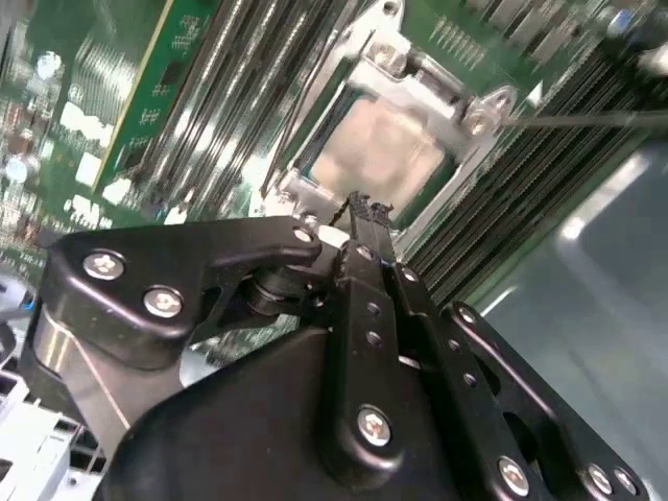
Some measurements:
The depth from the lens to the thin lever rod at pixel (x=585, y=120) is 6.4 inches.
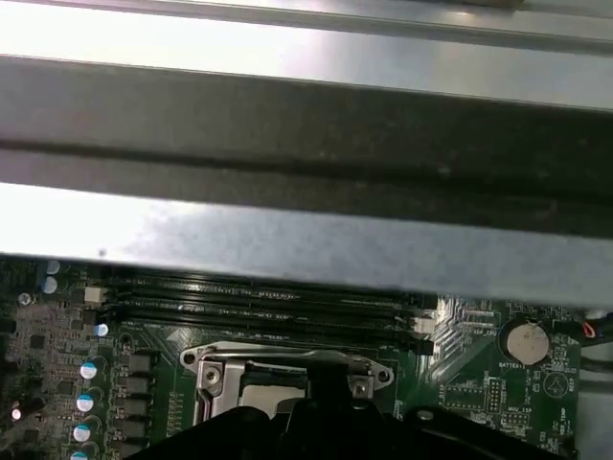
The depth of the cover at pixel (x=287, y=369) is 7.0 inches.
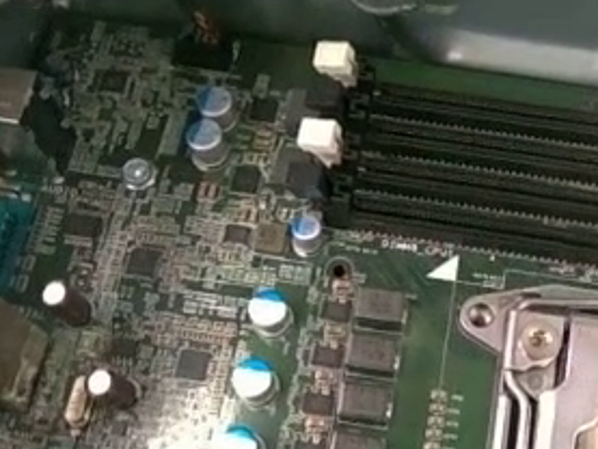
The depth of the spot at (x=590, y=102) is 7.8 inches.
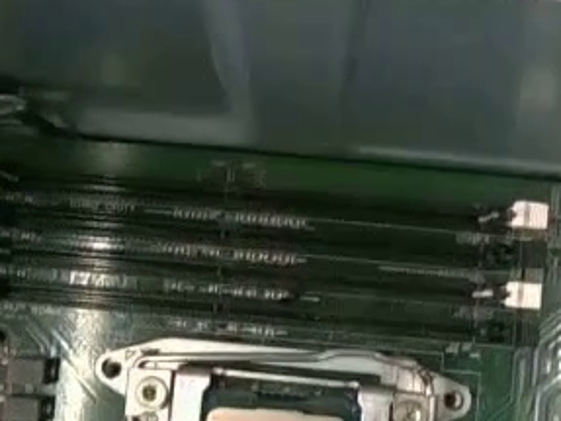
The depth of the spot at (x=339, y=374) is 8.1 inches.
